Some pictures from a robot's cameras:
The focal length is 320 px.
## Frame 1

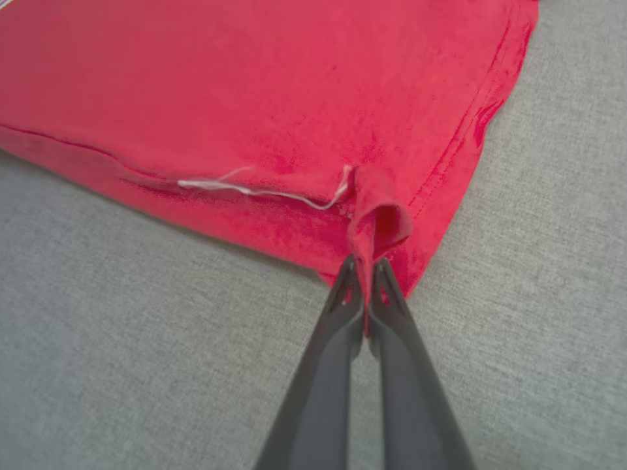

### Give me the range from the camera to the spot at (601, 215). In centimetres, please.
12.8 cm

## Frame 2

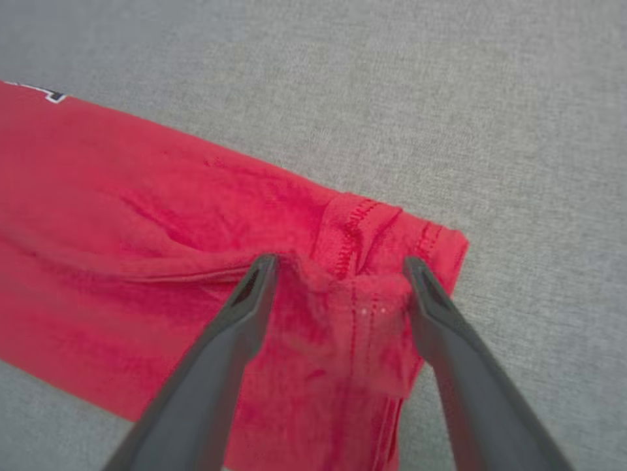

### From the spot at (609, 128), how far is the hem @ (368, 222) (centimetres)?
13.0 cm

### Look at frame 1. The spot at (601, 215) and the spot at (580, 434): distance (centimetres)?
9.2 cm

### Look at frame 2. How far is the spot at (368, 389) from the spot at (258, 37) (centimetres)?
20.1 cm

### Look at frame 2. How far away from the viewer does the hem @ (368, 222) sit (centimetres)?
13.1 cm

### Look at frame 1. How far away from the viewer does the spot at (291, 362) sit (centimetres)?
13.7 cm

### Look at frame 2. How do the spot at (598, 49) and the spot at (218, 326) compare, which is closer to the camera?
the spot at (218, 326)

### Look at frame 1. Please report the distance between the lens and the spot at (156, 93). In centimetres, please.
20.0 cm

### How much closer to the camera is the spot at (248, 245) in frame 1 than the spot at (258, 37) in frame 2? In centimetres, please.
4.1 cm

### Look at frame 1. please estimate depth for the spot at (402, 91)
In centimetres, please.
16.5 cm

